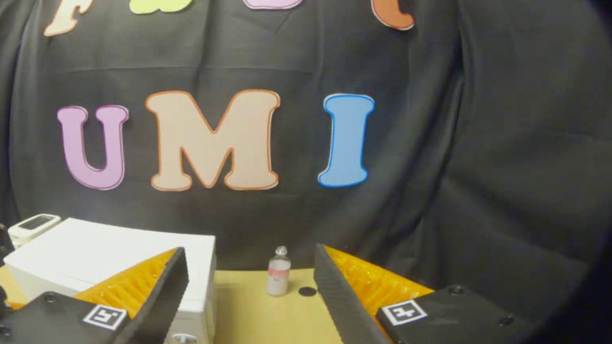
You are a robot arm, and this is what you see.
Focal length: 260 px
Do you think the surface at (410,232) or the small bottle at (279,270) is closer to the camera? It's the small bottle at (279,270).
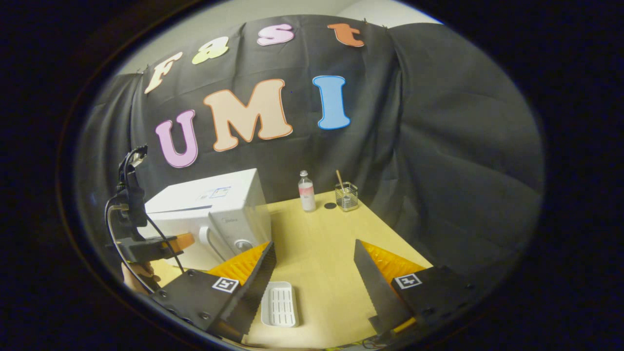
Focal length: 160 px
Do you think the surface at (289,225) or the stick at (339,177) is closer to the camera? It's the surface at (289,225).
